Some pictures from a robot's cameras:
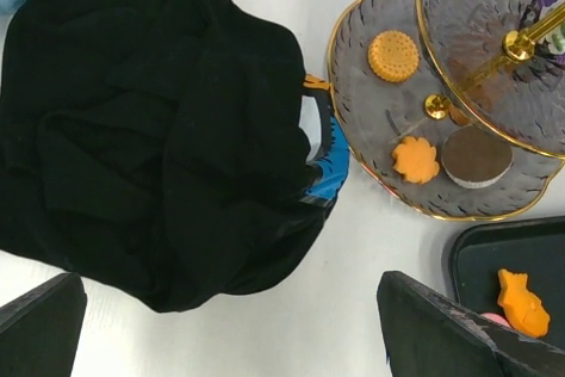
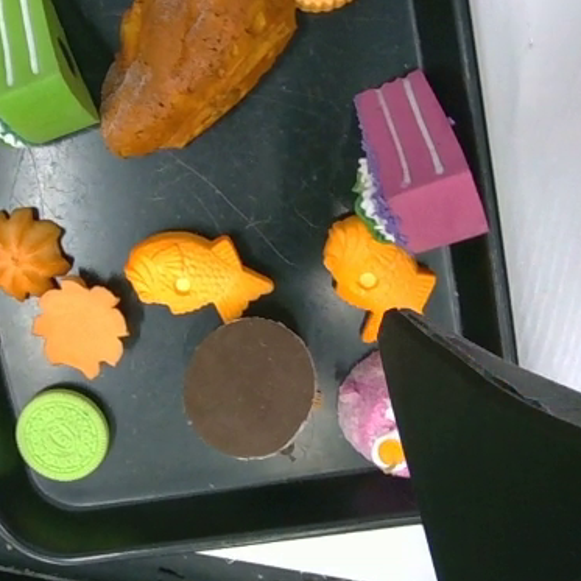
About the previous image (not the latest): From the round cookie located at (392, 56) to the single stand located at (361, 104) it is 5.3 centimetres.
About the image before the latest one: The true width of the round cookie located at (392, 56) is 4.8 centimetres.
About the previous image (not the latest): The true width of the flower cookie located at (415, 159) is 3.9 centimetres.
